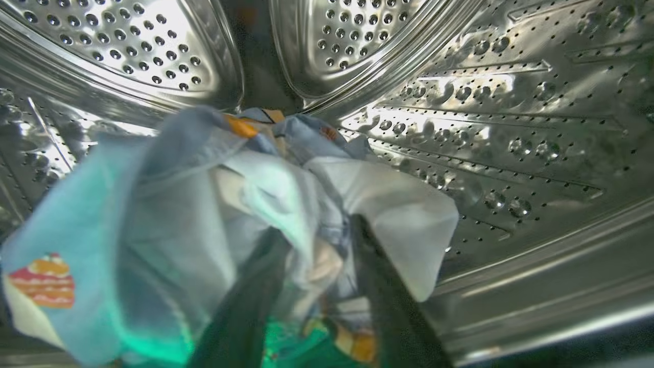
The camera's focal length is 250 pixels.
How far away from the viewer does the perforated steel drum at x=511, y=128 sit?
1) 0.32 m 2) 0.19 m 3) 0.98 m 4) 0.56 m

2) 0.19 m

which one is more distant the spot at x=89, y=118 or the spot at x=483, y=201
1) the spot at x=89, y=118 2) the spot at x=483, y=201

1) the spot at x=89, y=118

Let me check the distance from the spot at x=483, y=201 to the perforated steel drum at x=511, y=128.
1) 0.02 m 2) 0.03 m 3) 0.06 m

3) 0.06 m

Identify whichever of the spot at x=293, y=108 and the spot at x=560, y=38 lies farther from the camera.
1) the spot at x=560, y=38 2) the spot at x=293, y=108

2) the spot at x=293, y=108

